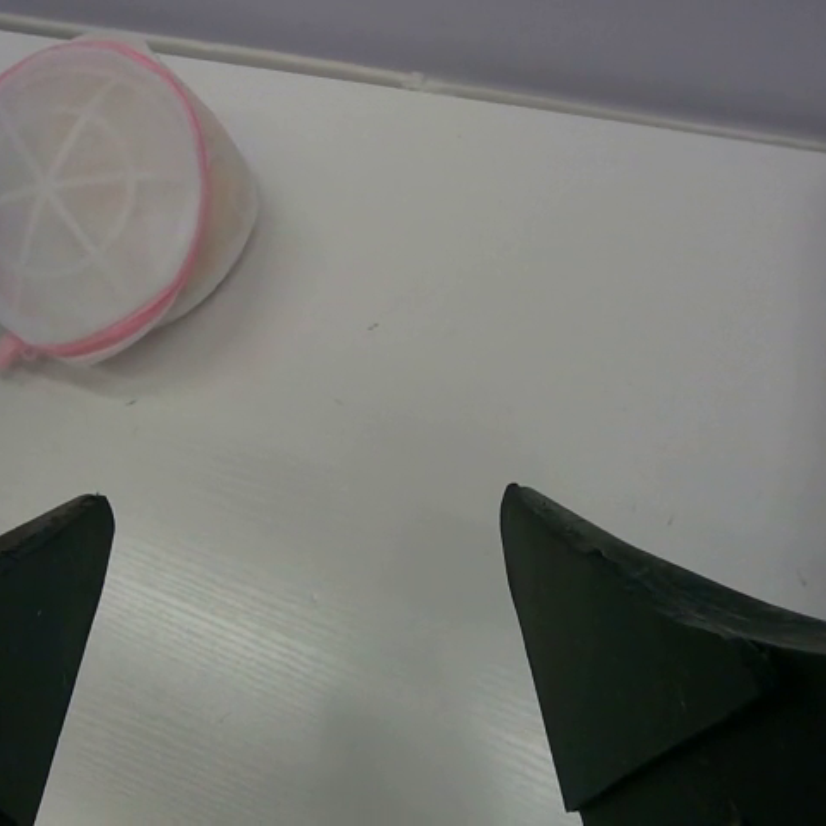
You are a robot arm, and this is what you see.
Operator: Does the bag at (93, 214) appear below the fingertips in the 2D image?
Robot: no
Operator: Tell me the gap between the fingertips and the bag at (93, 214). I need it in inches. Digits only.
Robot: 10.0
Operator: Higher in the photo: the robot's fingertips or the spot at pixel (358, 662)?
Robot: the robot's fingertips
